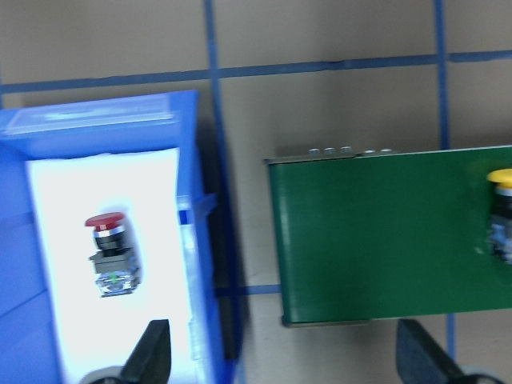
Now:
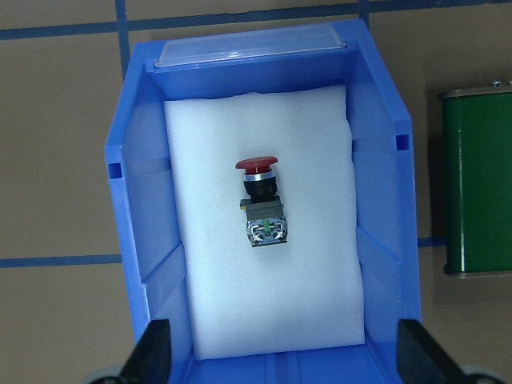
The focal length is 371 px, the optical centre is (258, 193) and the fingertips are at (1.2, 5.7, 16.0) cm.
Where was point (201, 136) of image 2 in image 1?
[60, 193]
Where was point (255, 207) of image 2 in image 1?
[102, 261]
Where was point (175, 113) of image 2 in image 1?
[36, 171]
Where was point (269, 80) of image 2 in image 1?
[116, 144]
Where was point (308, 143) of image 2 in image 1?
[155, 199]
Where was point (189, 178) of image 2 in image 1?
[50, 231]
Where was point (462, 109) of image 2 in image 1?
[284, 174]
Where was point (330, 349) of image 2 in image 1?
out of view
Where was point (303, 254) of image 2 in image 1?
[150, 303]
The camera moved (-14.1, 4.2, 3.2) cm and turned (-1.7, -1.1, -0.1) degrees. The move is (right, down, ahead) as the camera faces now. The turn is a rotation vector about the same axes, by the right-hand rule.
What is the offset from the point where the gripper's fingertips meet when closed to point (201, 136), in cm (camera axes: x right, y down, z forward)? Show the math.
Same point in image 1: (60, 193)
Lens distortion: small
With the camera's turn undone = (60, 193) rotated by (1.7, 1.1, 0.1) degrees = (69, 182)
Disparity in x = 69 − 201 = -132 px
Pixels from centre = 69 − 258 = -189 px
Depth = (focal length × move right − pixels from centre × move ahead) ÷ disparity = (371 × (-14.1) − (-189) × 3.2) ÷ (-132) = (-5231.1 − (-604.8)) ÷ (-132) = -4626.3 ÷ (-132) = 35.0 cm
Right of the camera = (x − centre x) × depth ÷ focal length = (201 − 258) × 35.0 ÷ 371 = -5.4 cm
Down from the camera = (y − centre y) × depth ÷ focal length = (136 − 193) × 35.0 ÷ 371 = -5.4 cm
Offset = (right, down, depth) − fingertips = (-5.4, -5.4, 35.0) − (1.2, 5.7, 16.0) = (-6.6, -11.1, 19.0) cm
Between the fingers? no
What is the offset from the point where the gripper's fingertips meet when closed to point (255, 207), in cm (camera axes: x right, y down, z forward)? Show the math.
Same point in image 1: (102, 261)
Lens distortion: small
With the camera's turn undone = (102, 261) rotated by (1.7, 1.1, 0.1) degrees = (111, 249)
Disparity in x = 111 − 255 = -144 px
Pixels from centre = 111 − 258 = -147 px
Depth = (focal length × move right − pixels from centre × move ahead) ÷ disparity = (371 × (-14.1) − (-147) × 3.2) ÷ (-144) = (-5231.1 − (-470.4)) ÷ (-144) = -4760.7 ÷ (-144) = 33.1 cm
Right of the camera = (x − centre x) × depth ÷ focal length = (255 − 258) × 33.1 ÷ 371 = -0.3 cm
Down from the camera = (y − centre y) × depth ÷ focal length = (207 − 193) × 33.1 ÷ 371 = 1.2 cm
Offset = (right, down, depth) − fingertips = (-0.3, 1.2, 33.1) − (1.2, 5.7, 16.0) = (-1.5, -4.5, 17.1) cm
Between the fingers? no
